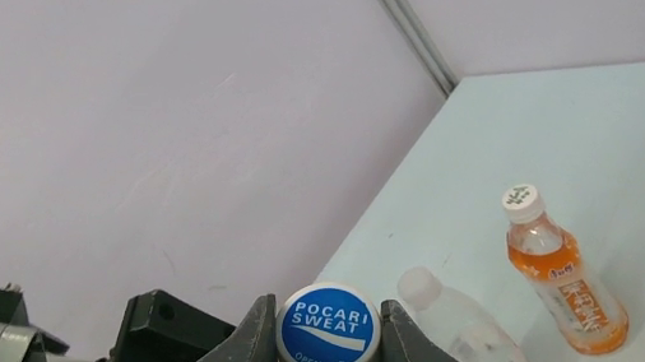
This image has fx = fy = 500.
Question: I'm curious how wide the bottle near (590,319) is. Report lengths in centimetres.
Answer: 4.7cm

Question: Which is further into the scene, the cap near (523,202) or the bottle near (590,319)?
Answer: The bottle

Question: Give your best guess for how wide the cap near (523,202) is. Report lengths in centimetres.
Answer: 2.7cm

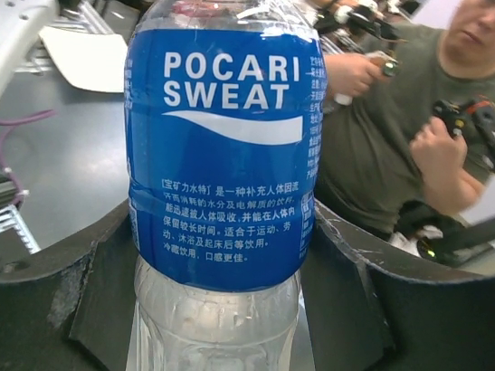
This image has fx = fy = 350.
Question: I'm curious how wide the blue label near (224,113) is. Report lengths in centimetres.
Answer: 5.9cm

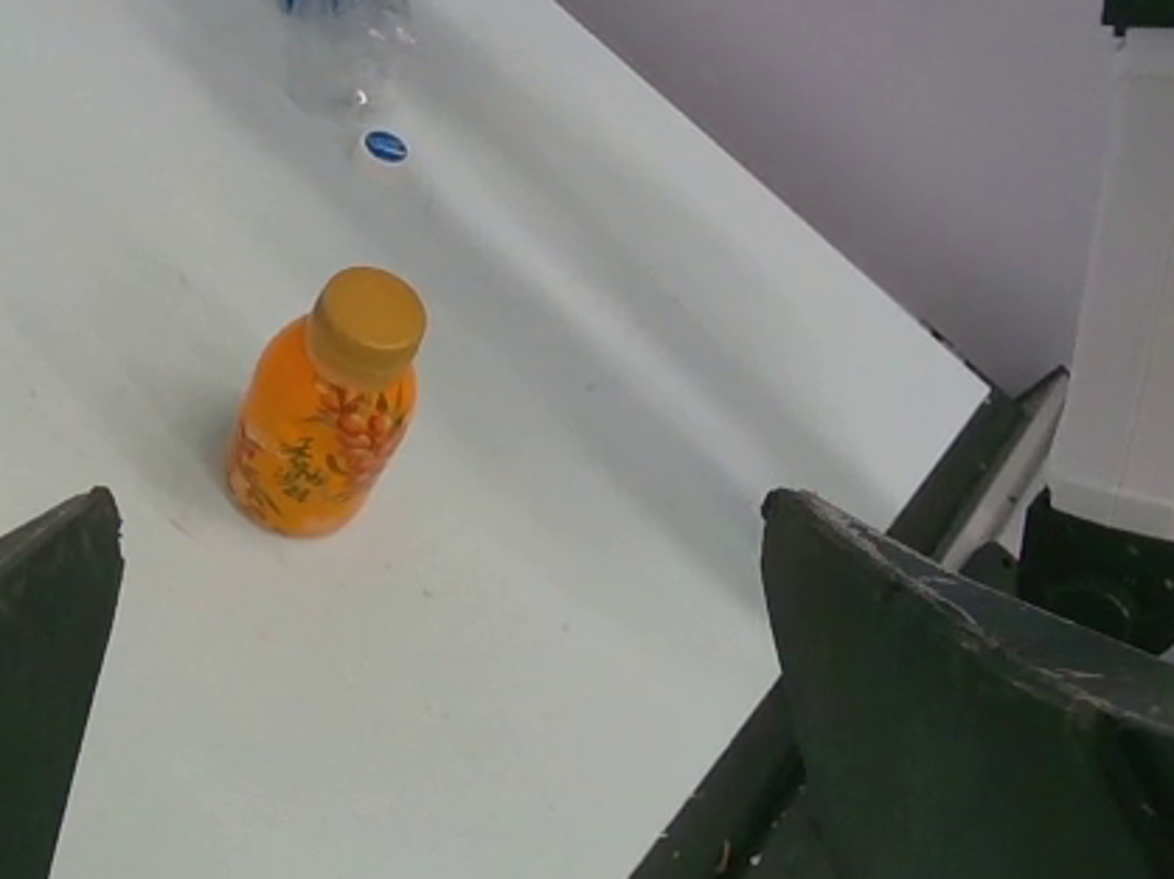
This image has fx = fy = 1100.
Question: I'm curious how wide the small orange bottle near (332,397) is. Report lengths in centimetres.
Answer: 5.9cm

